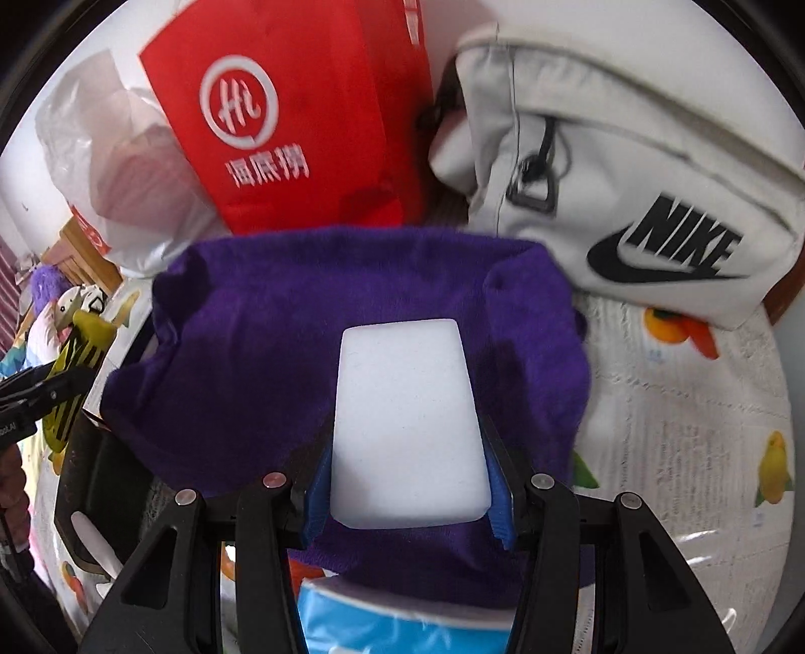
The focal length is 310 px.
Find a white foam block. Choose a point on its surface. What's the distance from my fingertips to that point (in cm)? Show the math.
Where the fingertips would meet: at (411, 427), depth ≈ 12.9 cm
White foam block: at (408, 423), depth ≈ 10.3 cm
Ahead = object depth - fingertip depth = 10.3 - 12.9 = -2.6 cm
Right of the fingertips ≈ -0.1 cm
Down from the fingertips ≈ -0.9 cm
Total distance = sqrt(ahead^2 + right^2 + down^2) = sqrt((-2.6)^2 + (-0.1)^2 + (-0.9)^2) = 2.8 cm
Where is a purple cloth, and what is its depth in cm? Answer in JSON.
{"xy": [327, 352], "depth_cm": 20.4}
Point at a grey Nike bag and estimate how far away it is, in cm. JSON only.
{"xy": [629, 166], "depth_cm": 12.2}
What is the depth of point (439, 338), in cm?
12.4
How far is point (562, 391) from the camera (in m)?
0.136
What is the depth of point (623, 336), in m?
0.185
